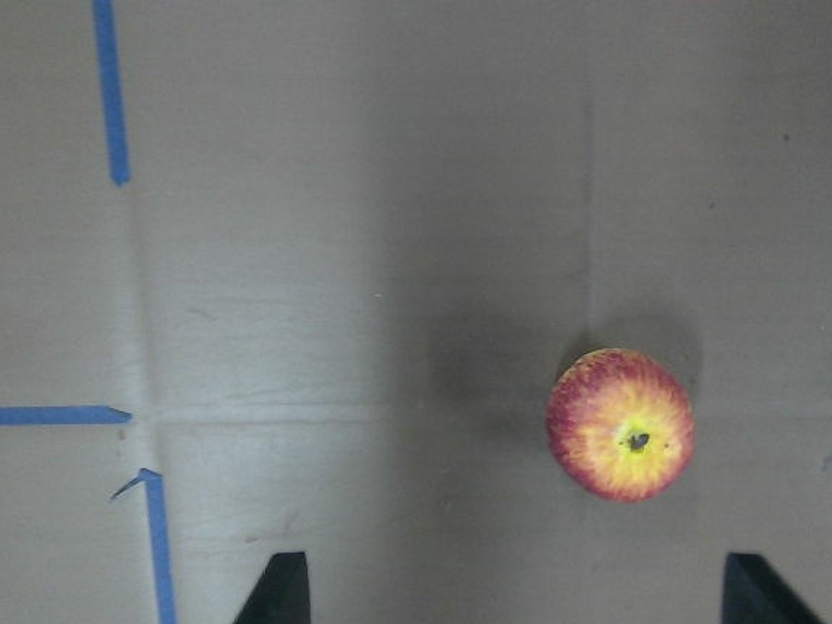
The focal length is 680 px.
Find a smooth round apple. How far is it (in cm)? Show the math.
Pixel: (618, 419)
Edge pixels: (567, 371), (675, 479)
Size in pixels = sqrt((675 - 567)^2 + (479 - 371)^2) = 153 px
Real size: about 6.9 cm
Depth = focal length * real size / size in pixels = 680 * 6.9 / 153 = 30.7 cm
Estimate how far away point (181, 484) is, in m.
0.372
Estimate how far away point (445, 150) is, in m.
0.334
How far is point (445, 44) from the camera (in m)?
0.322
